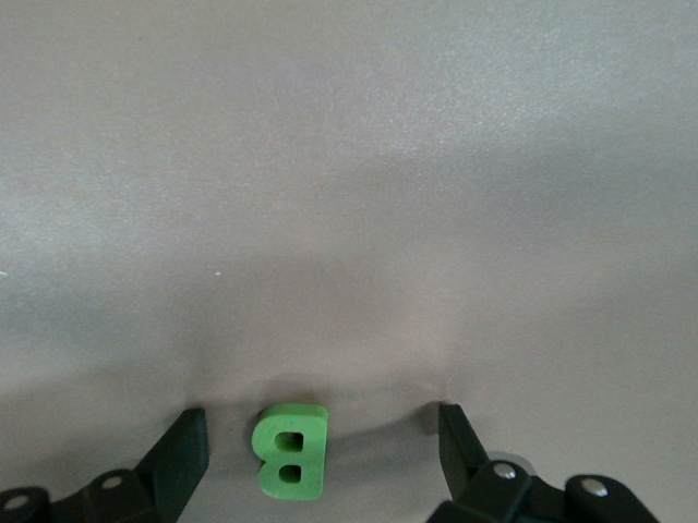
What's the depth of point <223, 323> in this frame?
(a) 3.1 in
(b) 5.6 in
b
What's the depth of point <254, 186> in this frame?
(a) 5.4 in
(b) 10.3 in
a
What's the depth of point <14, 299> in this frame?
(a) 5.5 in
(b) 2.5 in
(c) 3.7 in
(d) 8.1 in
a
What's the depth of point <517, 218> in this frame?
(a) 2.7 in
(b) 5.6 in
b
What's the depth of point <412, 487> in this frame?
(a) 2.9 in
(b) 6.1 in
b
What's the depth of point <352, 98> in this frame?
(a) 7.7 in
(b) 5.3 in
b
